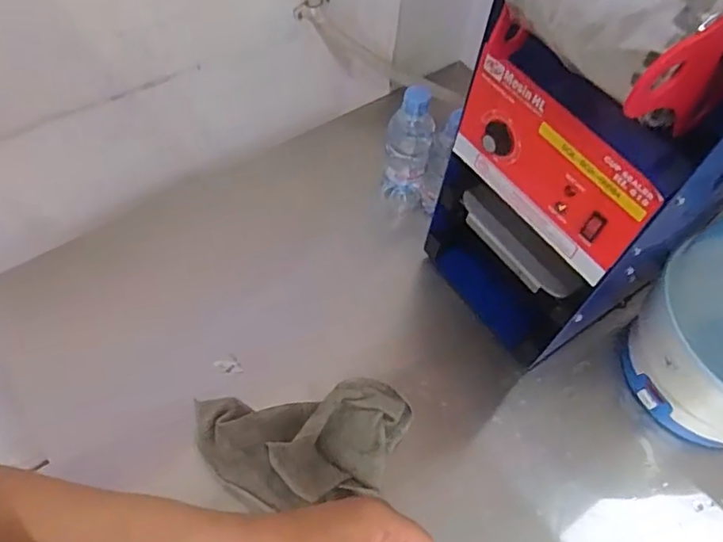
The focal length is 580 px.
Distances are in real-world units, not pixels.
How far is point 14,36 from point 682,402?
885mm

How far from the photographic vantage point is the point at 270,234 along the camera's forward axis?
2.796ft

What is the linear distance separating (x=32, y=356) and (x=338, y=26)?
25.08 inches

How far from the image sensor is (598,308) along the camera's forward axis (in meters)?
0.71

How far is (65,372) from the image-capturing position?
0.77 m

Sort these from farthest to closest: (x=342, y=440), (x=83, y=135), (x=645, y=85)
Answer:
(x=83, y=135), (x=342, y=440), (x=645, y=85)

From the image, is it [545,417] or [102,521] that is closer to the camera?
[102,521]

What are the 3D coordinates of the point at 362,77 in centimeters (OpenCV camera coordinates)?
(0.2, -31.2, 92.7)

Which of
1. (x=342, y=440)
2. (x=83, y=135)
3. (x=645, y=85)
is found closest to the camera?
(x=645, y=85)

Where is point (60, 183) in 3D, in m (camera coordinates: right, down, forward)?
(-0.444, -0.129, 0.852)

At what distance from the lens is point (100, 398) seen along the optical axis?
0.78 metres

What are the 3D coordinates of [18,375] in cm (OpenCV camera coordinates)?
(-44.2, 13.5, 74.3)

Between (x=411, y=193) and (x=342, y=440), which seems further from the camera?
(x=411, y=193)

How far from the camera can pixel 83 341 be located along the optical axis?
78.2 cm

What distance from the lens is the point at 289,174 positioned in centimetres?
86.3

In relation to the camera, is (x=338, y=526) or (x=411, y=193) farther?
(x=411, y=193)

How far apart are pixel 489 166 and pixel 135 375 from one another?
1.812ft

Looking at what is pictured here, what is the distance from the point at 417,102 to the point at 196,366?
1.544 feet

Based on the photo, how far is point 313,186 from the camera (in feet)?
2.82

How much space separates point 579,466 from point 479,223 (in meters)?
0.45

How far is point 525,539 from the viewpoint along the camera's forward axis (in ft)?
2.84

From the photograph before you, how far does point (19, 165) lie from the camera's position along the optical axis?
0.80 meters

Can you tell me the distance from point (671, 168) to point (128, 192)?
2.517 feet
